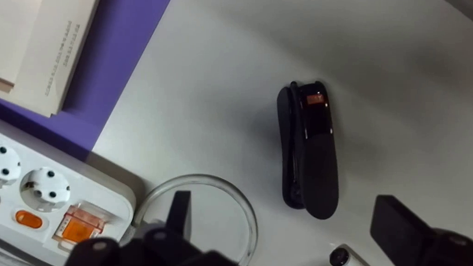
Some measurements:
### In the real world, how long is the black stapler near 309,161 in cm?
12.0 centimetres

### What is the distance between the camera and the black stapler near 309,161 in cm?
30.4 centimetres

